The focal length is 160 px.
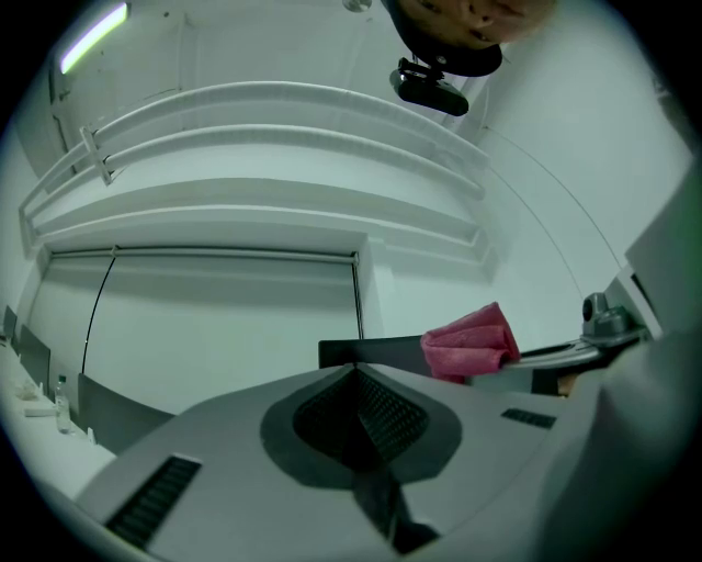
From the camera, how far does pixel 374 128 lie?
49.24 inches

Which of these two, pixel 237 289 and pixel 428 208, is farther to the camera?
pixel 428 208

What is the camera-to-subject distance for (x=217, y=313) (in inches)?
25.73

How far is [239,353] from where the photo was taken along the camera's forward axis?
0.611m

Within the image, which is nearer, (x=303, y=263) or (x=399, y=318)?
(x=399, y=318)

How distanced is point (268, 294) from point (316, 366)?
0.408 m

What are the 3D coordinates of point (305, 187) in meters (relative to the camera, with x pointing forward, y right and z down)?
(0.753, -0.234, -0.479)

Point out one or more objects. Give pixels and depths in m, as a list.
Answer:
- cloth (470, 341): 0.110 m

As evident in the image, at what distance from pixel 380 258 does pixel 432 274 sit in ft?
1.061

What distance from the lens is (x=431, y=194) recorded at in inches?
38.21

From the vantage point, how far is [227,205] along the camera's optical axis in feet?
2.186

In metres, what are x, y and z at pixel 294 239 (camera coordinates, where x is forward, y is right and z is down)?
(0.855, -0.311, -0.228)

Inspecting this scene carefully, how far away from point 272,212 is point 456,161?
1696 millimetres

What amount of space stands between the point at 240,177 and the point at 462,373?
3.331ft

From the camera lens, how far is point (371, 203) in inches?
34.24

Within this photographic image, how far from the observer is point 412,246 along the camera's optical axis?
0.913 metres

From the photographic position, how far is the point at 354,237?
0.879 m

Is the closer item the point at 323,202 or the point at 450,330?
the point at 450,330
